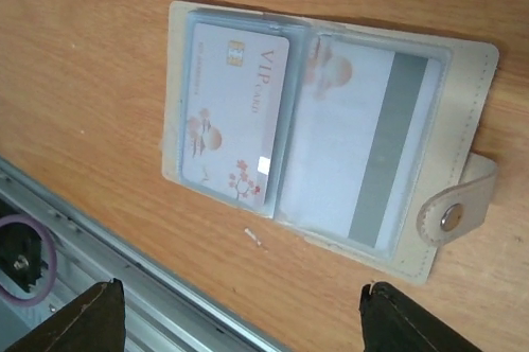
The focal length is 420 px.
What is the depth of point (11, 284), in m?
0.414
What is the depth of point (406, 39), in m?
0.163
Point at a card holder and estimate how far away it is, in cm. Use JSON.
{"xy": [325, 127], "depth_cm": 18.6}
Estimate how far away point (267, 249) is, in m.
0.231
